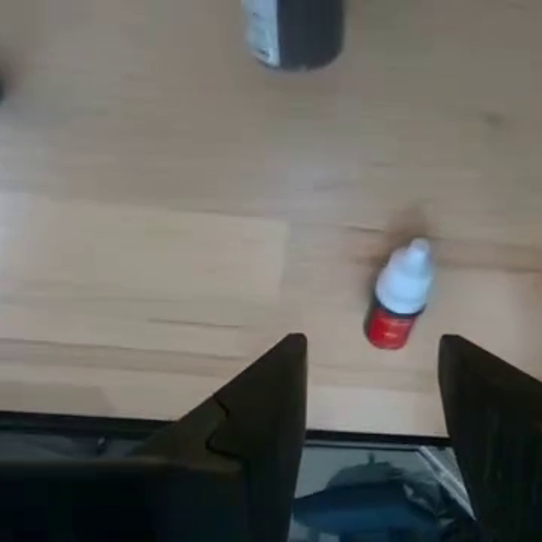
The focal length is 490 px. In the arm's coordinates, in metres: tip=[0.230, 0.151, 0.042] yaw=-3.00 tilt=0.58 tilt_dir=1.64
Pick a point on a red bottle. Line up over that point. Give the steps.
Red bottle: pixel (396, 301)
Spot straight below the gripper: (382, 182)
Offset right in the picture ≈ 0.006 m
Offset up in the picture ≈ -0.035 m
Picture right, in the arm's axes = (cos(yaw), sin(yaw)) = (cos(-3.00), sin(-3.00)) = (-0.990, -0.141)
Picture up, in the arm's axes = (-sin(yaw), cos(yaw)) = (0.141, -0.990)
Move = offset right × picture right + offset up × picture up = 0.006 × (-0.990, -0.141) + (-0.035) × (0.141, -0.990) = (-0.011, 0.034) m
Goal = tip + move = (0.230, 0.151) + (-0.011, 0.034) = (0.219, 0.185) m
Length of the move = √((-0.011)² + 0.034²) = 0.036 m
Already lined up (within 0.02 m)? 0.036 ≥ 0.02, so no
